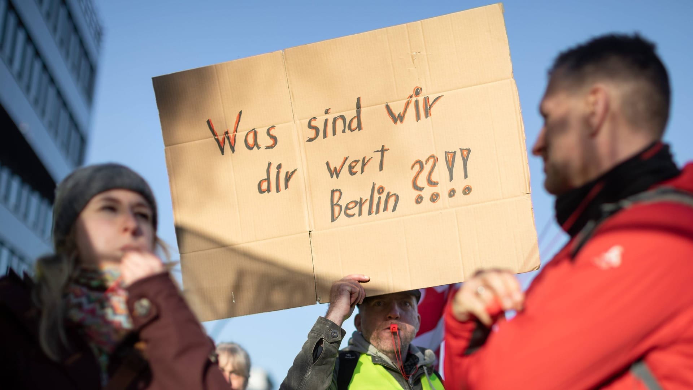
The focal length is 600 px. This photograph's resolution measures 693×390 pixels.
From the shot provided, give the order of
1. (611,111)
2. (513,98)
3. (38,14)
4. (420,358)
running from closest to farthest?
1. (611,111)
2. (513,98)
3. (420,358)
4. (38,14)

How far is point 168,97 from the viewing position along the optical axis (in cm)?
270

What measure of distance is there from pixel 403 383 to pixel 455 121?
130cm

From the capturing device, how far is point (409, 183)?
2473 mm

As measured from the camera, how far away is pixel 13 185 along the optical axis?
18.6 m

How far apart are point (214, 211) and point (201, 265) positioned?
0.24m

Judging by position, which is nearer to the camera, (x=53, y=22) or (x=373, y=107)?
(x=373, y=107)

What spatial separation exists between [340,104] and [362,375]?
1276 millimetres

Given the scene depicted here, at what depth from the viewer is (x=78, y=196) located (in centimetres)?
159

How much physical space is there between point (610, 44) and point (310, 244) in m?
1.51

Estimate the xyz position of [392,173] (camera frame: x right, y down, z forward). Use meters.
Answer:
(0.19, -0.09, 2.49)

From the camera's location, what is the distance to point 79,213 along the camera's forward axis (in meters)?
1.59

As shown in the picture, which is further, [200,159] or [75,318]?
[200,159]

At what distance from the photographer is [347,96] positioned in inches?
101

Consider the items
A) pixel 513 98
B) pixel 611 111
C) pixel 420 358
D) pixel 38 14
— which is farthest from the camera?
pixel 38 14

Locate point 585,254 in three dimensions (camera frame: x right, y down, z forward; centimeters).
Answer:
(44, 11, 110)

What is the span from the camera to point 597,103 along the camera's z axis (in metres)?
1.23

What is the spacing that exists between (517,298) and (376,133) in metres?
1.44

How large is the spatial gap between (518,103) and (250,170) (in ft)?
3.80

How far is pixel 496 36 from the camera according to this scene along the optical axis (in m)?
2.47

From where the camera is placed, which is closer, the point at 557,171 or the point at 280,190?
the point at 557,171

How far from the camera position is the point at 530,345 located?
1083mm

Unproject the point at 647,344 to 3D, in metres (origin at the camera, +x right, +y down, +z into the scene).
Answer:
(0.54, 0.27, 1.07)
